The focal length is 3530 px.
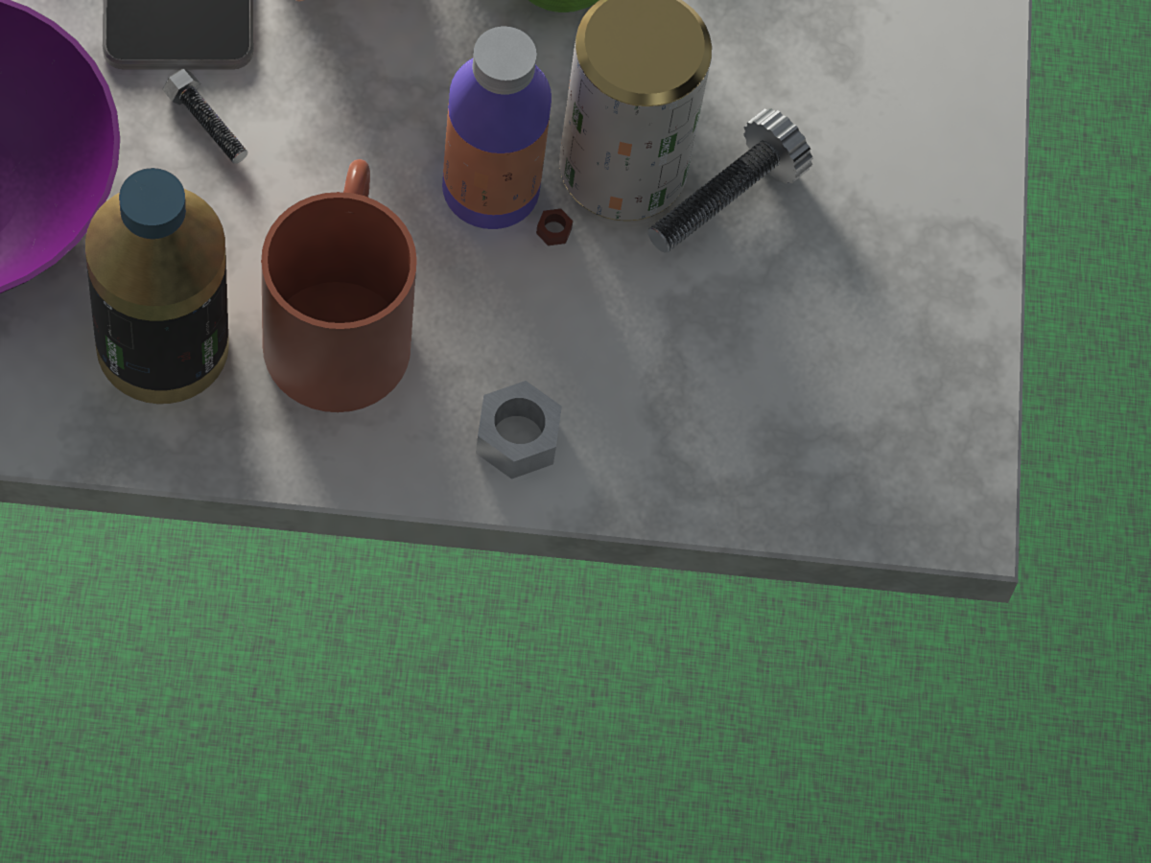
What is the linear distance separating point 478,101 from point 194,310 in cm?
17.2

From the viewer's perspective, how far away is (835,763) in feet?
8.506

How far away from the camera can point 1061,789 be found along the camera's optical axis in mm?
2597

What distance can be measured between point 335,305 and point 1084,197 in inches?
46.86

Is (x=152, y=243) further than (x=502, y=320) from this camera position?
No

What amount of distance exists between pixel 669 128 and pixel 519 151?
2.92 inches

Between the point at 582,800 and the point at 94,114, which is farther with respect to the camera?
the point at 582,800

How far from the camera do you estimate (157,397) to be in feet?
5.653

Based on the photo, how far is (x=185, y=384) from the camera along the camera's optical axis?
67.55 inches

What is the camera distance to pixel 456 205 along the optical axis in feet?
5.837

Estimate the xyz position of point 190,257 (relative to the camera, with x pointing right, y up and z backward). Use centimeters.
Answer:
(-17.8, 8.0, -163.2)

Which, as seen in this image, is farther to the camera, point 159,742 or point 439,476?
point 159,742

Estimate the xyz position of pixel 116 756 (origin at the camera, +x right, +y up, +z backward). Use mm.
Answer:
(-332, -235, -2554)

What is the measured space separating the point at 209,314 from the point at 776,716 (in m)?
1.023

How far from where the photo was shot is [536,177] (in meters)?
1.762

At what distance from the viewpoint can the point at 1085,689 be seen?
2633 millimetres

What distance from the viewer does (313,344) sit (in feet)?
5.486
